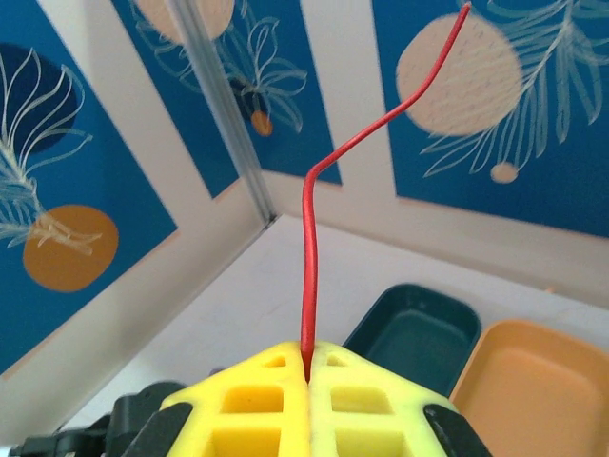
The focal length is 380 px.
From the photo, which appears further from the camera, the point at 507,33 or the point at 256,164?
the point at 256,164

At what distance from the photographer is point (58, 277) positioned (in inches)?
26.27

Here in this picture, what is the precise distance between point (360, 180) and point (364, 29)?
28.7cm

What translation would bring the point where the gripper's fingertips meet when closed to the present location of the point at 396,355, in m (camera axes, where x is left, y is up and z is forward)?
(-0.152, -0.174, 0.517)

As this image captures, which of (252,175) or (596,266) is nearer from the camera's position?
(596,266)

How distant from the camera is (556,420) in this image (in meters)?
0.48

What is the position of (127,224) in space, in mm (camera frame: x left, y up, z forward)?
(352, 9, 747)

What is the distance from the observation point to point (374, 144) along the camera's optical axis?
26.57 inches

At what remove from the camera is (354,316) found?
69.5 cm

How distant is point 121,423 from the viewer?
0.30m

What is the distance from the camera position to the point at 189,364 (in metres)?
0.71

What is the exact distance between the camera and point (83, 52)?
2.034ft

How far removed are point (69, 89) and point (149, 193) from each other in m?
0.23

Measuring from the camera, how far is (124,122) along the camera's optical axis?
696mm

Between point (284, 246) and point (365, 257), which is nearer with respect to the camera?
point (365, 257)

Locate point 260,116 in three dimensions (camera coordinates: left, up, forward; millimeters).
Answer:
(93, 245, 818)

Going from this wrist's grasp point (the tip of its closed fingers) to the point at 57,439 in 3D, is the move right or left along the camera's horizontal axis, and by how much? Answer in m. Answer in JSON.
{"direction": "left", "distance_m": 0.219}

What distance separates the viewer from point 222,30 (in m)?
0.72

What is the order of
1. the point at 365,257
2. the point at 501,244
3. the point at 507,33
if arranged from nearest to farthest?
the point at 507,33, the point at 501,244, the point at 365,257

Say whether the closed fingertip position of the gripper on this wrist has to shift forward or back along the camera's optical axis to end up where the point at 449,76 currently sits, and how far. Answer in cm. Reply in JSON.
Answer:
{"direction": "forward", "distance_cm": 42.3}

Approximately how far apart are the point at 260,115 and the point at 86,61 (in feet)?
1.10

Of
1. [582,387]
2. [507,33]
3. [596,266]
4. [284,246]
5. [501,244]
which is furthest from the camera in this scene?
[284,246]

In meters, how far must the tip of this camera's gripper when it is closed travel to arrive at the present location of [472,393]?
0.54

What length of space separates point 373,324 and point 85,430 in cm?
42.7

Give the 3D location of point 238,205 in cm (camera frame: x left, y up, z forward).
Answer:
(16.6, 6.0, 96.6)

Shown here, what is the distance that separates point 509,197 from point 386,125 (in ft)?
0.74

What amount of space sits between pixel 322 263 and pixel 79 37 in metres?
0.60
